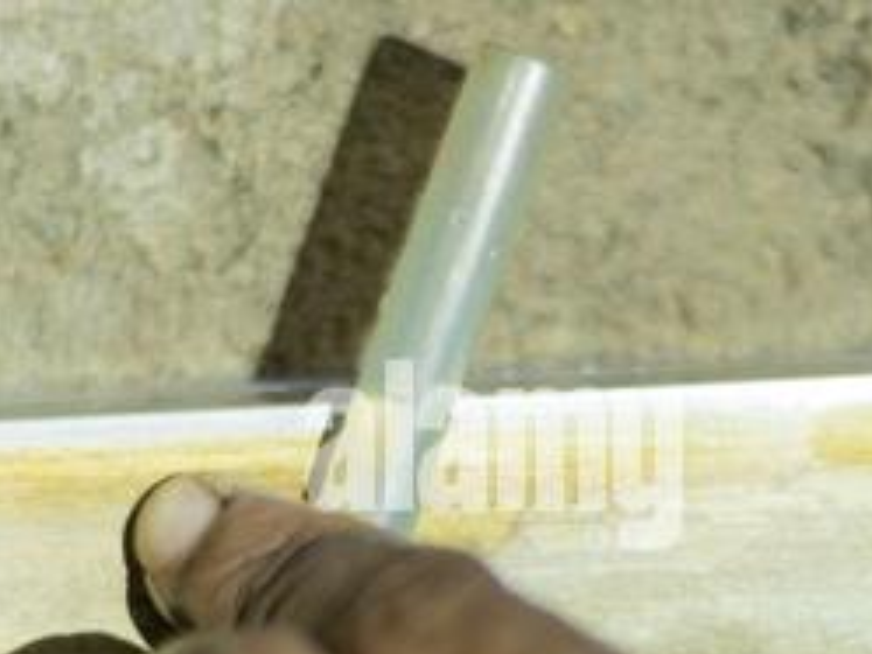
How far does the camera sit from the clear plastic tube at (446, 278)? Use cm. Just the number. 34.4
